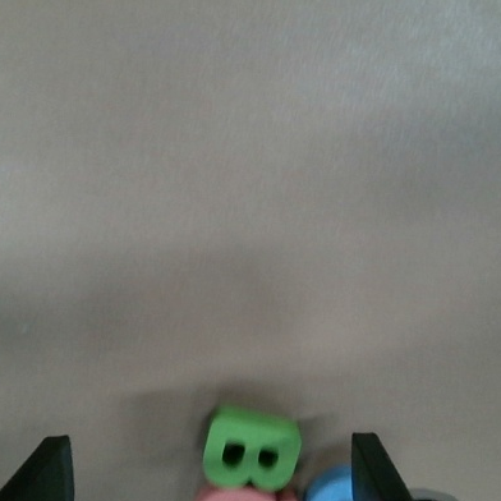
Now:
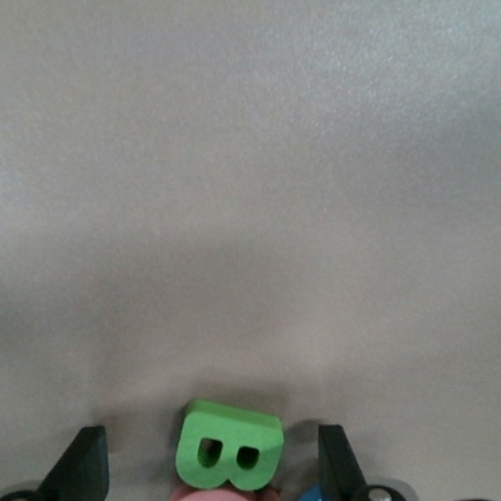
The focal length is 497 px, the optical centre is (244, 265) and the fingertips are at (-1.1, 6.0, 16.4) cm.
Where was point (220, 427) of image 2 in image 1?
[243, 432]
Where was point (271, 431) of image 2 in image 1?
[290, 434]
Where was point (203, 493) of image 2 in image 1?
[227, 492]
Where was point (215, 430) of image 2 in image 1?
[238, 434]
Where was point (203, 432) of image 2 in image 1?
[227, 437]
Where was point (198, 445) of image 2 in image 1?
[223, 448]
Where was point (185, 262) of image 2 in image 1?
[198, 269]
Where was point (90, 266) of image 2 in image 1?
[108, 274]
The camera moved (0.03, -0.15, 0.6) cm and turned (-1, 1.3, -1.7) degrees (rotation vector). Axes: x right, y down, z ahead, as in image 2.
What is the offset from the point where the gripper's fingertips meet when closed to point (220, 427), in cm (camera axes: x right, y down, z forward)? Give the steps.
Same point in image 1: (243, 432)
Lens distortion: small
Corrected for the turn = (243, 432) rotated by (1, -1.3, 1.7) degrees = (227, 422)
Parallax in x = 227 - 220 = 7 px, too small to triangulate
Depth by eye: about 14.8 cm
Right of the camera = (x - centre x) * depth / focal length = (220 - 244) * 14.8 / 497 = -0.7 cm
Down from the camera = (y - centre y) * depth / focal length = (427 - 265) * 14.8 / 497 = 4.8 cm
From the fingertips = (right, down, depth) - fingertips = (-0.7, 4.8, 14.8) - (-1.1, 6.0, 16.4) = (0.4, -1.2, -1.6) cm
Is that point where the fingertips would close? maybe
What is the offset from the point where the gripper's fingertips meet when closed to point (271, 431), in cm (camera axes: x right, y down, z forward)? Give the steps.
Same point in image 1: (290, 434)
Lens distortion: small
Corrected for the turn = (290, 434) rotated by (1, -1.3, 1.7) degrees = (274, 425)
Parallax in y = 425 - 431 = -6 px, too small to triangulate
Depth by eye: about 14.9 cm
Right of the camera = (x - centre x) * depth / focal length = (271 - 244) * 14.9 / 497 = 0.8 cm
Down from the camera = (y - centre y) * depth / focal length = (431 - 265) * 14.9 / 497 = 5.0 cm
From the fingertips = (right, down, depth) - fingertips = (0.8, 5.0, 14.9) - (-1.1, 6.0, 16.4) = (1.9, -1.0, -1.5) cm
Is that point where the fingertips would close? maybe
